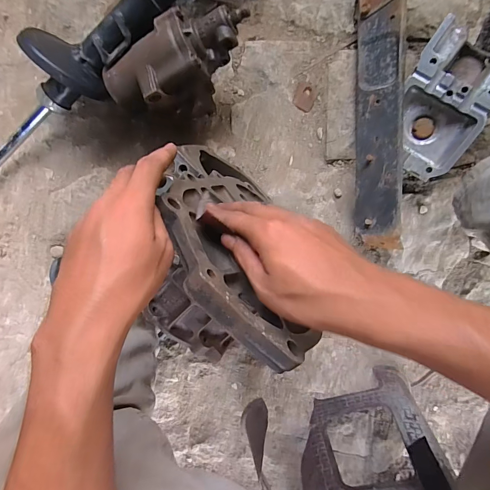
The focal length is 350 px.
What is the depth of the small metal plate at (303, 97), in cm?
61.6
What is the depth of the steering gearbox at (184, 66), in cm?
55.6
